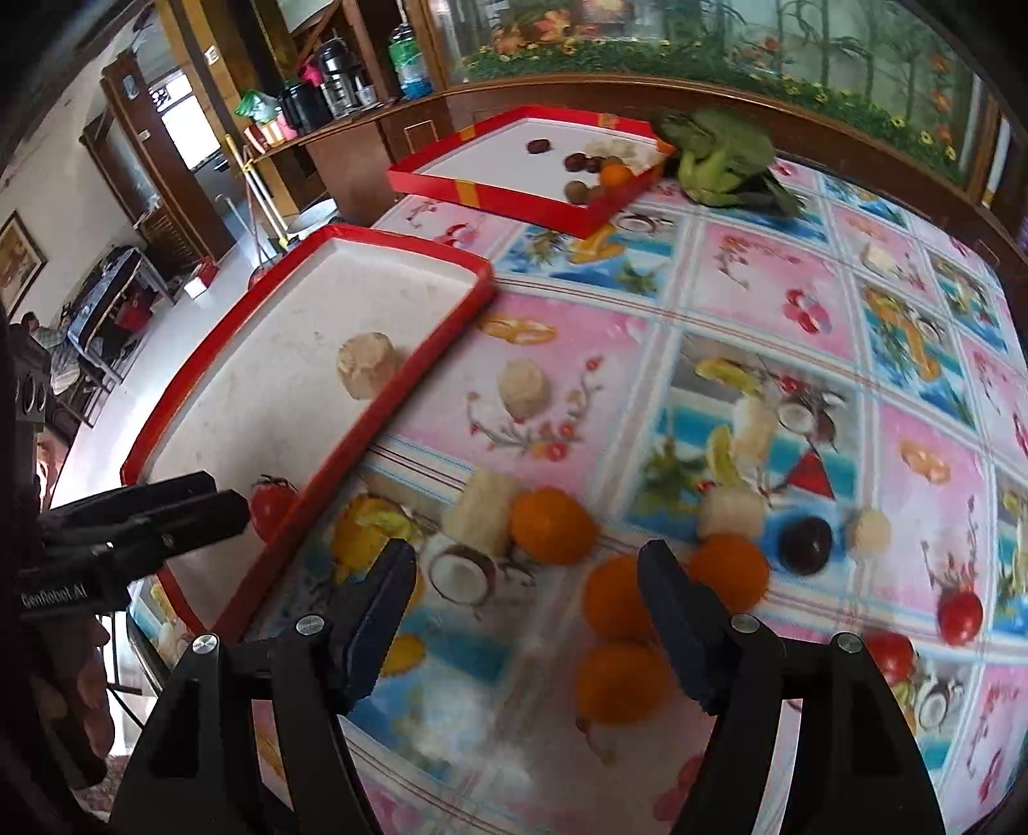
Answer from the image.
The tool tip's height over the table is 5.0 cm.
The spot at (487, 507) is 2.5 cm above the table.
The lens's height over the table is 17.9 cm.
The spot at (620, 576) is 2.8 cm above the table.
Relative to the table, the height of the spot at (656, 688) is 2.5 cm.
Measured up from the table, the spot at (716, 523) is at 2.1 cm.
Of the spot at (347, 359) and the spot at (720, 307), the spot at (347, 359) is higher.
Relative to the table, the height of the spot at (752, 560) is 3.2 cm.
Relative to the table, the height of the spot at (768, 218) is 0.0 cm.
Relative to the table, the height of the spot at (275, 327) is 1.6 cm.
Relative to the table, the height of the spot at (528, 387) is 1.9 cm.
